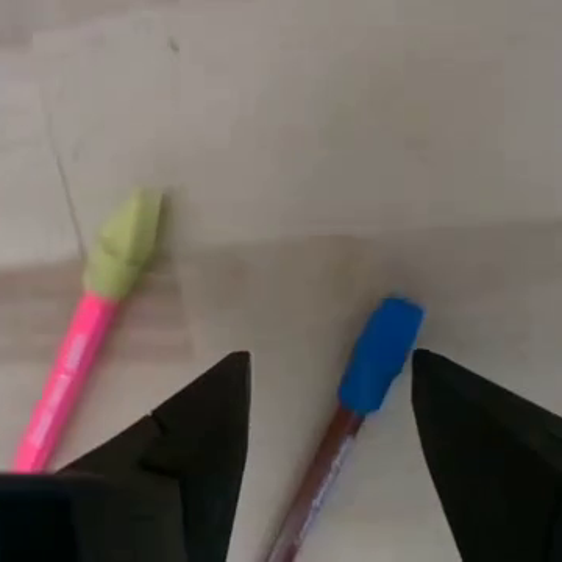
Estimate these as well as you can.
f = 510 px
**Question:** If the blue cap at [389, 336] were shoved straight away from the pink pencil at [120, 252], which way would it slide in the camera's view, left or right?
**Answer:** right

**Question:** Hauling the blue cap at [389, 336] over to the pink pencil at [120, 252], which side of the blue cap at [389, 336] is the trailing side, right or left?
**Answer:** right

